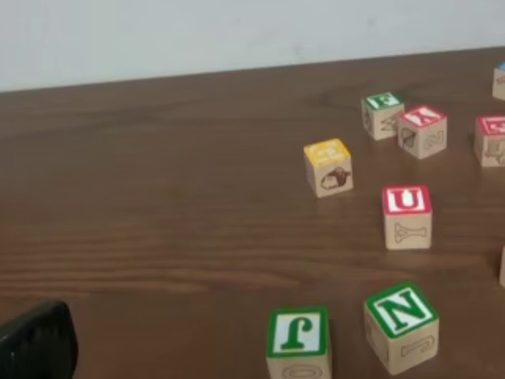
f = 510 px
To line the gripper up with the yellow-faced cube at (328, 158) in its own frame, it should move 6 millimeters right and 103 millimeters down.
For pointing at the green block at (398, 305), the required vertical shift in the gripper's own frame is down.
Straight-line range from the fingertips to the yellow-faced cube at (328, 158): 293 millimeters.
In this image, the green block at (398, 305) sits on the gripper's right.
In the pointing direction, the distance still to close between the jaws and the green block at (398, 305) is 132 millimeters.
